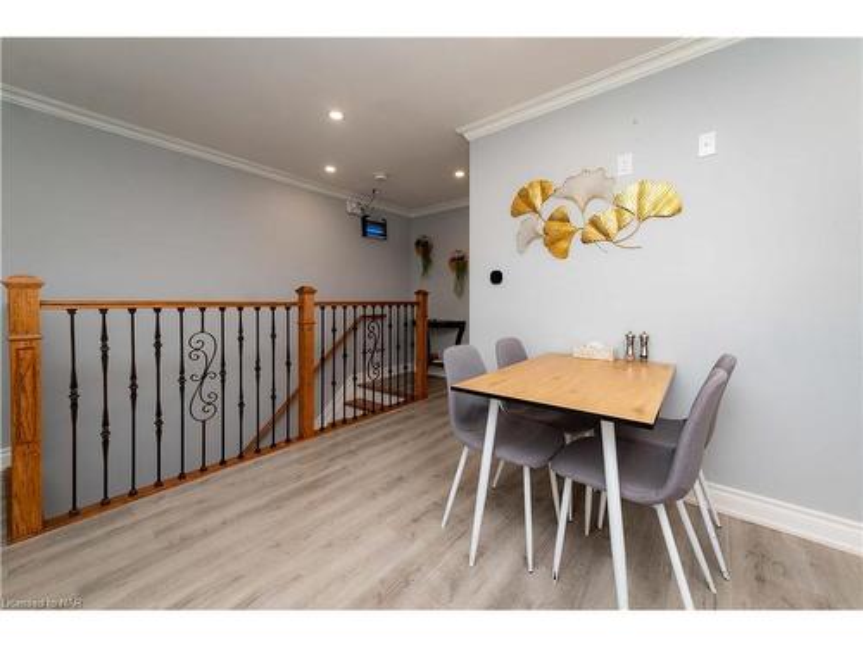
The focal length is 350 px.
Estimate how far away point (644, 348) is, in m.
2.117
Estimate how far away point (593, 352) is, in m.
2.221
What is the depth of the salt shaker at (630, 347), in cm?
216.6
